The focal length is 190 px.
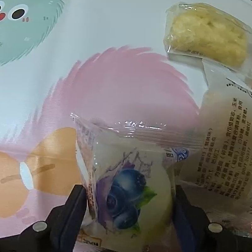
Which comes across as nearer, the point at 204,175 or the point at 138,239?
the point at 138,239

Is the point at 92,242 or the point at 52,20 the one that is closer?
the point at 92,242

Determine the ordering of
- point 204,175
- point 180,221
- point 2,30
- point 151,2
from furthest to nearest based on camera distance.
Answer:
point 151,2 → point 2,30 → point 204,175 → point 180,221

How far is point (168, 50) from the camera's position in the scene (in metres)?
0.164

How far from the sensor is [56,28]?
15.0 centimetres

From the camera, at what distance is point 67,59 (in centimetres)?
14.7

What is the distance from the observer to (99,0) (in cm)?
16.2

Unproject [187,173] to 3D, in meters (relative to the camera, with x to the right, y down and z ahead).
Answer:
(0.042, 0.032, 0.125)

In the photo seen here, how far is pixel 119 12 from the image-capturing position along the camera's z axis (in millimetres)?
163

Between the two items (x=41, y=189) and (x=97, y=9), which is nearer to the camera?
(x=41, y=189)

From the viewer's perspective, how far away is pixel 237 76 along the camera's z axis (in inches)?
6.10

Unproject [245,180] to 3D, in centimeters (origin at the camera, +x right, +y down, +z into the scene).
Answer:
(8.3, 3.6, 11.2)

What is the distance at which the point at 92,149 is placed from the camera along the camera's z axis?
9.9 centimetres

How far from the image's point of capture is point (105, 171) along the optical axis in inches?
3.71

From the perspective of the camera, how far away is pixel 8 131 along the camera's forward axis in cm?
13.1

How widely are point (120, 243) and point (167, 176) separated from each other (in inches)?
1.81

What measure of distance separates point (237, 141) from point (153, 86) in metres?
0.078

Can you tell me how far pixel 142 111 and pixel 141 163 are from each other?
0.064 meters

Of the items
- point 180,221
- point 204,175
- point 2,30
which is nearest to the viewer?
point 180,221

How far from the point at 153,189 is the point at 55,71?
11.5 cm

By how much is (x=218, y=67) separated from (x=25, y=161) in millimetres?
175

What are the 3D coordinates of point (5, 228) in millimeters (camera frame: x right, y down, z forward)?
(-97, 79, 117)

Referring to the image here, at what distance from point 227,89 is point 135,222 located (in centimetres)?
10.9
